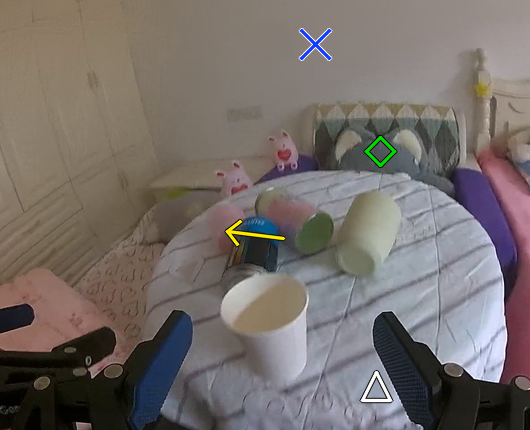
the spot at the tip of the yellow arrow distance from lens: 0.41 m.
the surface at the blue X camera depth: 1.20 m.
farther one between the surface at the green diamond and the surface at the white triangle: The surface at the green diamond.
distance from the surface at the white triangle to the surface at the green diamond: 0.95 m.
